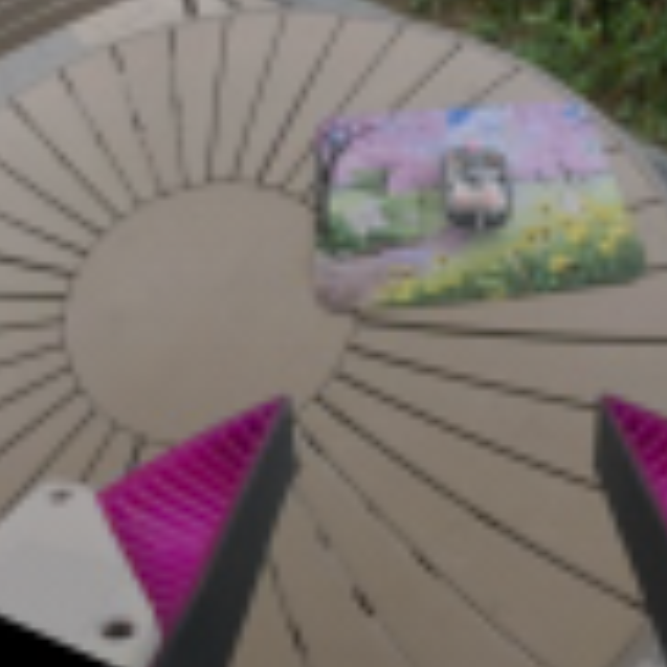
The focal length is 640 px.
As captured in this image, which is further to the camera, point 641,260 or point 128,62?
point 128,62

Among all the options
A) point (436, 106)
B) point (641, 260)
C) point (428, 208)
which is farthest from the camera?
point (436, 106)

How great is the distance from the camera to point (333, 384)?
475 millimetres

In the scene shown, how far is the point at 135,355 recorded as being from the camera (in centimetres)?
50.1

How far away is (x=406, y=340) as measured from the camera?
0.486 m

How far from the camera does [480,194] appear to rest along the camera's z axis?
0.539 m

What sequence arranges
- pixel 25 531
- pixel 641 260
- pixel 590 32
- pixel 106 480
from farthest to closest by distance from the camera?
1. pixel 590 32
2. pixel 641 260
3. pixel 106 480
4. pixel 25 531

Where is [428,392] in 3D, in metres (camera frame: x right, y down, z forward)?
(0.067, 0.044, 0.464)

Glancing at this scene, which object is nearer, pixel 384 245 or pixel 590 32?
pixel 384 245

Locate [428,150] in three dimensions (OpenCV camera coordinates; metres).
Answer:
(0.087, -0.169, 0.575)

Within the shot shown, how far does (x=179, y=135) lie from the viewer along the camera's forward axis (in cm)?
62.2

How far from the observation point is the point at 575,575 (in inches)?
15.24

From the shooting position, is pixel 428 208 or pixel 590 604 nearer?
pixel 590 604

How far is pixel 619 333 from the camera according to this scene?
46.4 centimetres

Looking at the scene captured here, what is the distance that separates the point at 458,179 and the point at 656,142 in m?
1.343

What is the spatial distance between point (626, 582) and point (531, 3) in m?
1.782

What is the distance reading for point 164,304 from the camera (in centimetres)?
52.2

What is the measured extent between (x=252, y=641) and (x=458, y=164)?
43.6 cm

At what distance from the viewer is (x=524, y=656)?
0.366 m

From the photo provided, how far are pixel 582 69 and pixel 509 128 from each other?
1.303m

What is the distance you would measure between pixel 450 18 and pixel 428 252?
5.446ft

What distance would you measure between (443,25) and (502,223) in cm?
162.8

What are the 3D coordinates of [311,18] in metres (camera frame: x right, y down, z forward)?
(-0.036, -0.373, 0.707)
